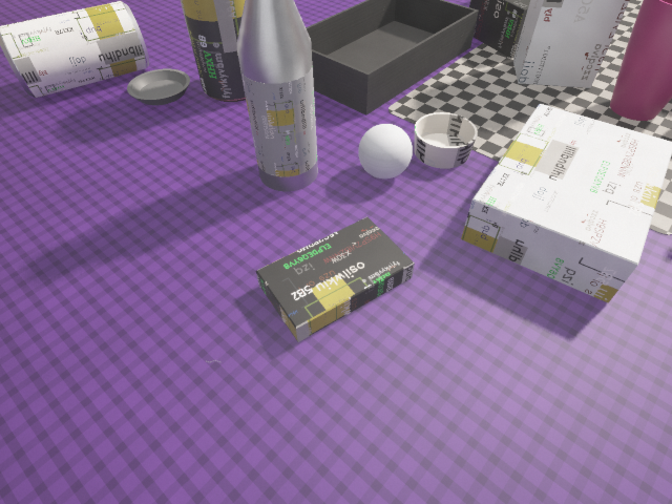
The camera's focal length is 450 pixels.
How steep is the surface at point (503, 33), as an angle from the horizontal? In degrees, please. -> ~90 deg
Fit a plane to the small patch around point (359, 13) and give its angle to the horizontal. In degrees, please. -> ~90 deg
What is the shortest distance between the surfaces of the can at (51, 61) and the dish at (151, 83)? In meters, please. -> ~0.011m
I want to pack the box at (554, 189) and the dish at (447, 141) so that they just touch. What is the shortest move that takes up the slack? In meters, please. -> ~0.031m
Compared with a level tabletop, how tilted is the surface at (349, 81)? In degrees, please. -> ~90 deg
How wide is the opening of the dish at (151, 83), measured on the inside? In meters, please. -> ~0.055m
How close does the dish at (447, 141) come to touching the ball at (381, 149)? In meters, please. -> ~0.012m
